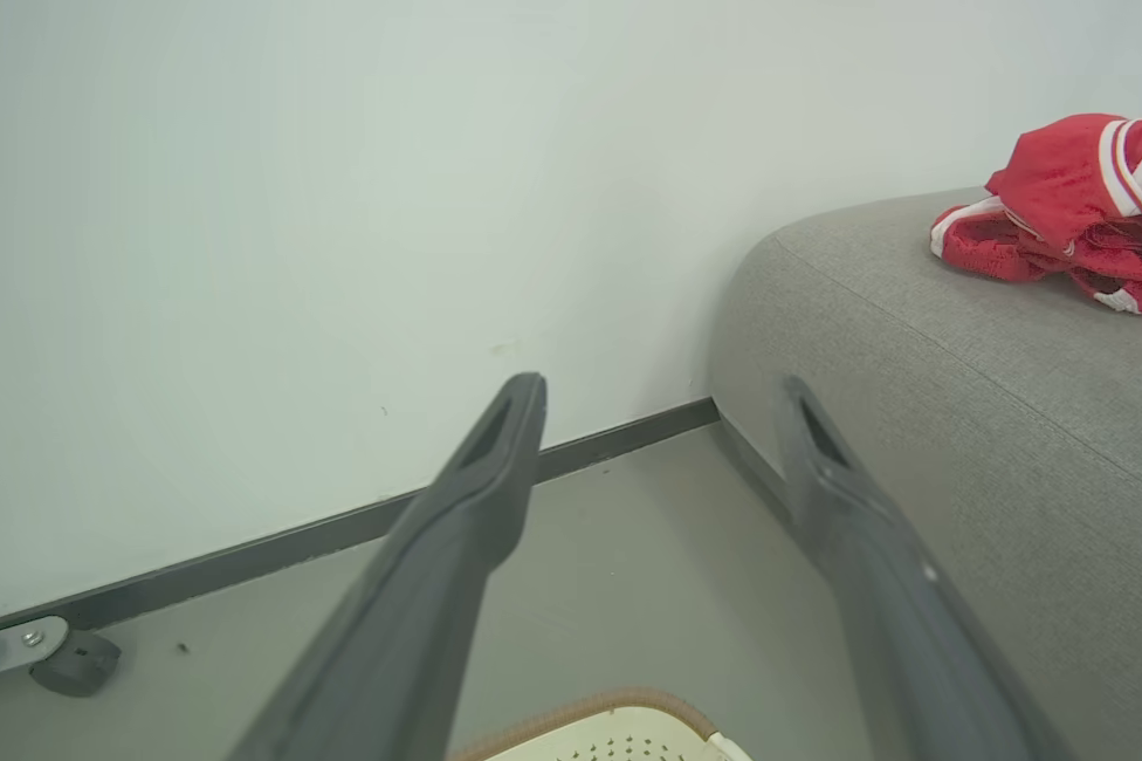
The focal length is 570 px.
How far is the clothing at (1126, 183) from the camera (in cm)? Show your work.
Physical size ≈ 13.9 cm
Edge pixels: (1101, 302), (1140, 119)
Size in pixels = √((1140 − 1101)² + (302 − 119)²) = 187 px
Distance = focal length × physical size ÷ size in pixels = 570 × 13.9 ÷ 187 = 42.4 cm
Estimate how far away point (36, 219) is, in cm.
36.9
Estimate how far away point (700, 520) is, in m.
0.703
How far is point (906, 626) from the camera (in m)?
0.076
